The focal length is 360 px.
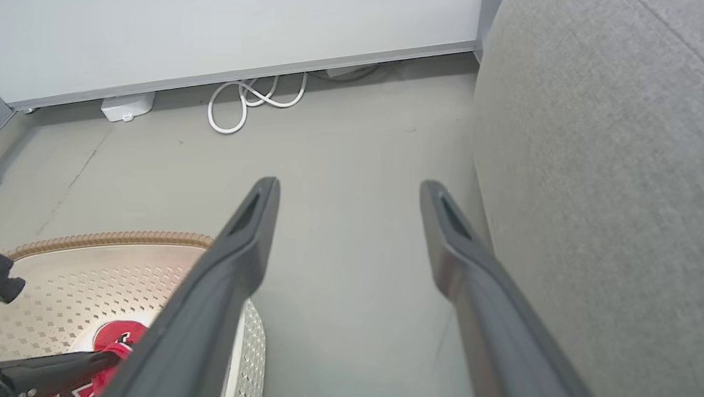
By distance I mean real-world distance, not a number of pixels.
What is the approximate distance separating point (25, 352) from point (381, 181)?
1.541 ft

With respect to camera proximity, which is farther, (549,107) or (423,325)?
(423,325)

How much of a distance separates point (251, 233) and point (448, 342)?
0.374 meters

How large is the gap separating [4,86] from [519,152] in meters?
0.900

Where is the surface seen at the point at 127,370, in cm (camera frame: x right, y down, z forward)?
(-3.7, 2.8, 5.9)

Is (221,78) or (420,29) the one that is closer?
(420,29)

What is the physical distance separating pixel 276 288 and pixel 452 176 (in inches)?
11.71

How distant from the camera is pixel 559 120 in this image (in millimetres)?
195

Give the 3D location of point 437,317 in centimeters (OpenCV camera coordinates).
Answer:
(9.8, 13.7, 41.9)

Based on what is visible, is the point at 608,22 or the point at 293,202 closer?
the point at 608,22

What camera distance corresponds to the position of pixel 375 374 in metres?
0.392

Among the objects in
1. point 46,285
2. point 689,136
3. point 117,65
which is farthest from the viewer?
point 117,65

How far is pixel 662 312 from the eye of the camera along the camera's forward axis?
0.407 ft

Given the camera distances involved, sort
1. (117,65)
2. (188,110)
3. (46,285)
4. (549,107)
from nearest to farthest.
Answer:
(549,107), (46,285), (117,65), (188,110)

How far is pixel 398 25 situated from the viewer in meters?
0.574

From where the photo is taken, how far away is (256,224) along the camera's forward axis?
86mm

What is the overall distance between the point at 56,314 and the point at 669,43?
571mm

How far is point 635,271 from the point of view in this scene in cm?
13.8

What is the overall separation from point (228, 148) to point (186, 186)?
97mm

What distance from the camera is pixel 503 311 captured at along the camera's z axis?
0.067 metres

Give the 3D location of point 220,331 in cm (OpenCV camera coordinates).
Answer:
(-2.5, 2.5, 6.9)

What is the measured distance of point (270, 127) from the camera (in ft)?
2.127

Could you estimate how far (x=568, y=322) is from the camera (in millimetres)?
183
